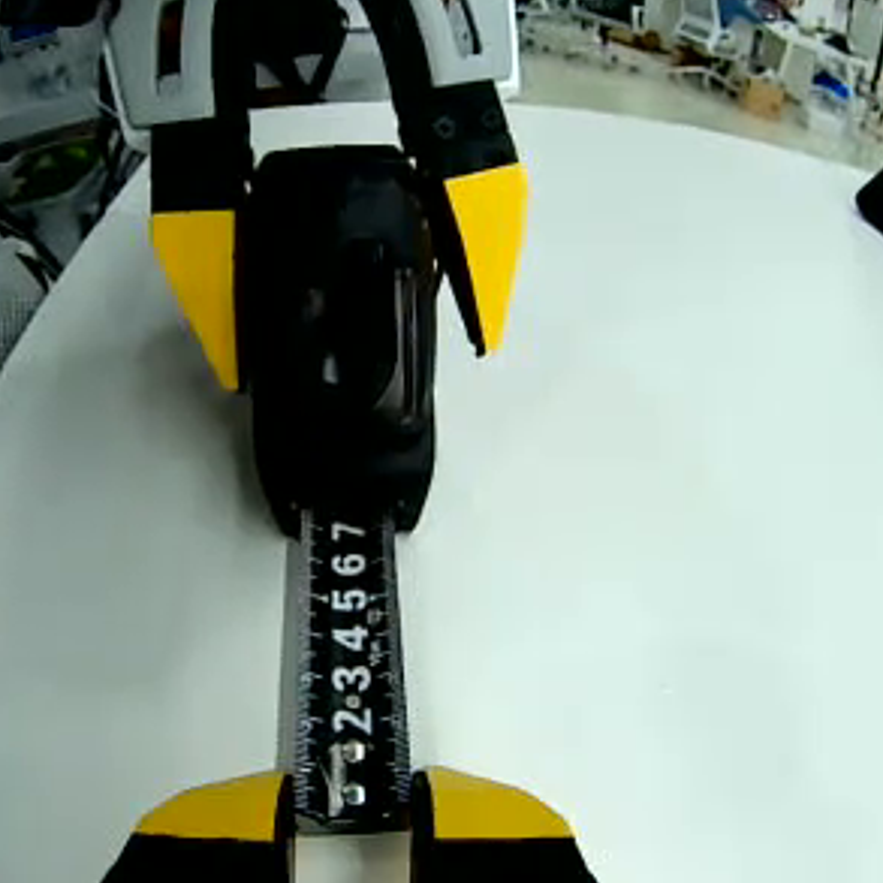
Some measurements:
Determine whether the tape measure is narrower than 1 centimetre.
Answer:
no
